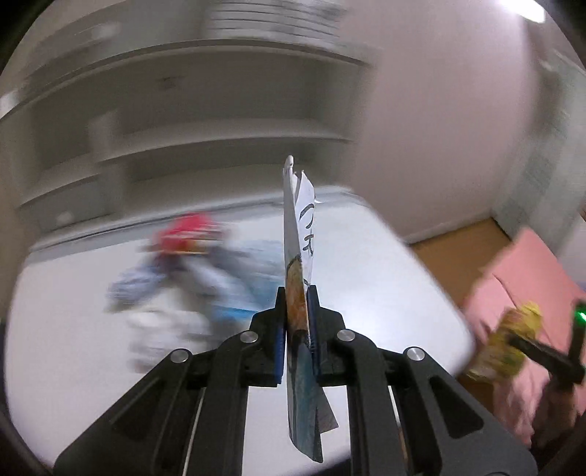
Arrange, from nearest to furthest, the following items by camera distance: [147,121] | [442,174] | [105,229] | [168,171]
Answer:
[105,229]
[147,121]
[168,171]
[442,174]

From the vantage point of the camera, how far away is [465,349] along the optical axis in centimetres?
23.6

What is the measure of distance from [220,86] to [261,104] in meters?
0.11

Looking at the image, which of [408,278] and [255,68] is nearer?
[408,278]

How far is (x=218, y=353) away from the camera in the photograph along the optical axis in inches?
2.59

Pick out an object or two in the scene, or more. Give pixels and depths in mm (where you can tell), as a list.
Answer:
- red lid (187,234): 243 mm
- blue-white packet (227,289): 210 mm
- flat white wrapper (299,238): 125 mm
- yellow box (505,354)
- white table (385,286): 316 mm

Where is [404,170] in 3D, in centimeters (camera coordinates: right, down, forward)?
(48.9, -29.9, 87.6)

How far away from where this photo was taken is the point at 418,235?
137.1 cm

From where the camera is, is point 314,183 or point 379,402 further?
point 314,183

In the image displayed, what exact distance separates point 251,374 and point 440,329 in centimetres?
32.0

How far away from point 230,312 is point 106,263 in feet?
0.80

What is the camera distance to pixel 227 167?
515 millimetres

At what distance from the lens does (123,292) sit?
21.5cm

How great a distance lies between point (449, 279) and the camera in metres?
1.24

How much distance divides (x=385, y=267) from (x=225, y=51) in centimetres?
51.9

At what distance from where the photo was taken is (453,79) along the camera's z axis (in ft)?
2.01

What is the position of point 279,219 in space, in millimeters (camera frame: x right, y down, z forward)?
(-25, -32, 397)

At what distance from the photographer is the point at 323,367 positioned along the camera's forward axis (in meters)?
0.07
